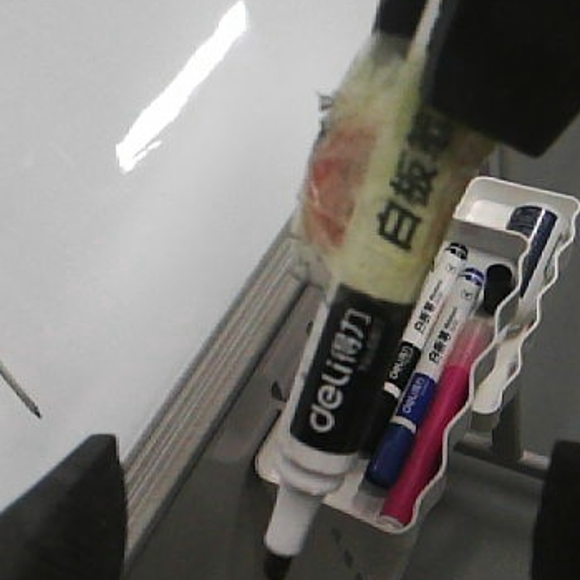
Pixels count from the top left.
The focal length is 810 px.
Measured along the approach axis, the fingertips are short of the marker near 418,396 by 29 centimetres.
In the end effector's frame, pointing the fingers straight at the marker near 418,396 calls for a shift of 5 centimetres to the right and 15 centimetres down.
